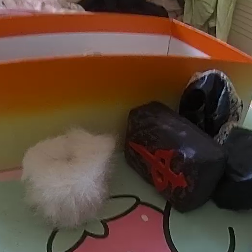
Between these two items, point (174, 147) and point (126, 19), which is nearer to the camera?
point (174, 147)

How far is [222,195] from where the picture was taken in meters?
0.17

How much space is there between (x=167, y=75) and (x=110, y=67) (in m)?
0.04

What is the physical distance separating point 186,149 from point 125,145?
4.6 centimetres

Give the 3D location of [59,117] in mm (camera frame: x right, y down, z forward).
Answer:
(-35, -5, 158)

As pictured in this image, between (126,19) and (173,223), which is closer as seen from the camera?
(173,223)

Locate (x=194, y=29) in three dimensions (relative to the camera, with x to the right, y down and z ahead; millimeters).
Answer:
(71, -97, 280)

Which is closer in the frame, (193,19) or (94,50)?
(94,50)

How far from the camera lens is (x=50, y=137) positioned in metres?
0.16

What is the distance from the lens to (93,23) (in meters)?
0.27

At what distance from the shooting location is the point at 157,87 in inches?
6.94

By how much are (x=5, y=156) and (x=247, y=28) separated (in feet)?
3.95

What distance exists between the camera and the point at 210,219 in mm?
162

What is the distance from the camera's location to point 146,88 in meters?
0.17

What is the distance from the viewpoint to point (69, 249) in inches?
4.97

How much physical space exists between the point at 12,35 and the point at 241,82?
188mm

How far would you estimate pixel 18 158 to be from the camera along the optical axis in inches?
6.33
